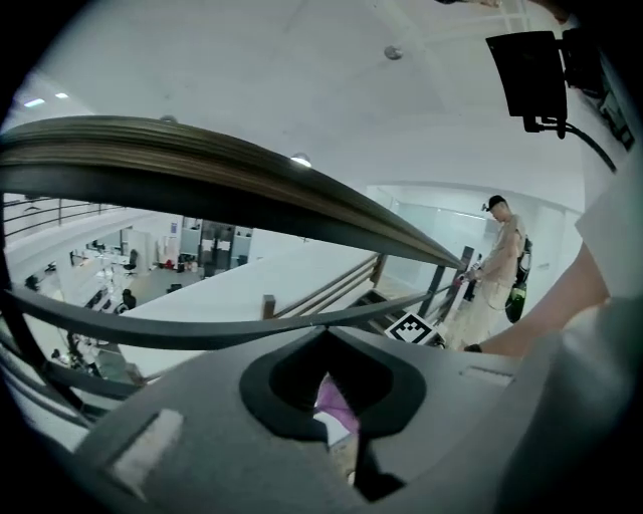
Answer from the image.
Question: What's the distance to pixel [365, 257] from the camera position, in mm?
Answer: 2621

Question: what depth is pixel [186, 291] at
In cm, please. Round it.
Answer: 131

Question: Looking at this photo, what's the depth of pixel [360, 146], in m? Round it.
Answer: 3.21

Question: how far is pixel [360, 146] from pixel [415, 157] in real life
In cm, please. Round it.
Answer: 157

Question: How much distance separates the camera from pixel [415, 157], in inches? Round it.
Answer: 86

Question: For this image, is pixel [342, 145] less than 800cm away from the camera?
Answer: yes

